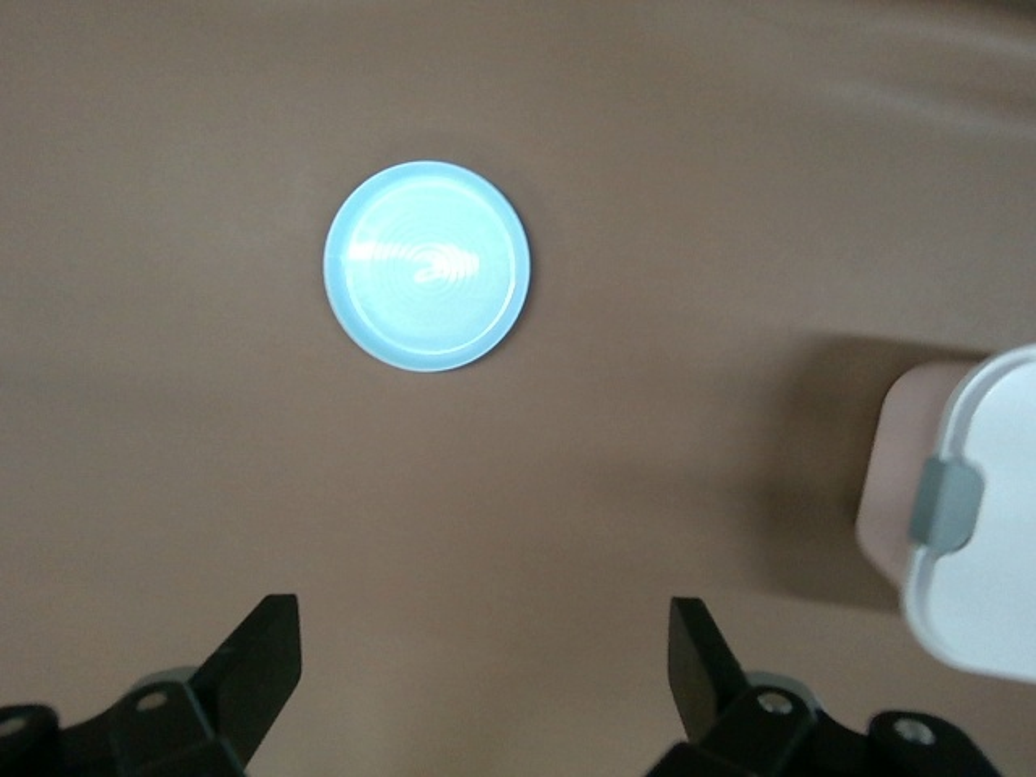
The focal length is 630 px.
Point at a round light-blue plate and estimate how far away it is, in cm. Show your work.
Pixel: (428, 266)
Opposite edges: (427, 161), (427, 371)
Size in the image = 371 - 161 = 210 px
Physical size ≈ 18.7 cm
Distance from the camera = focal length * physical size / size in the image = 630 * 18.7 / 210 = 56.1 cm
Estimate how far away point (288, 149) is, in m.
0.57
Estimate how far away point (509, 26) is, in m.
0.55
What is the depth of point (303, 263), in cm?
58.5
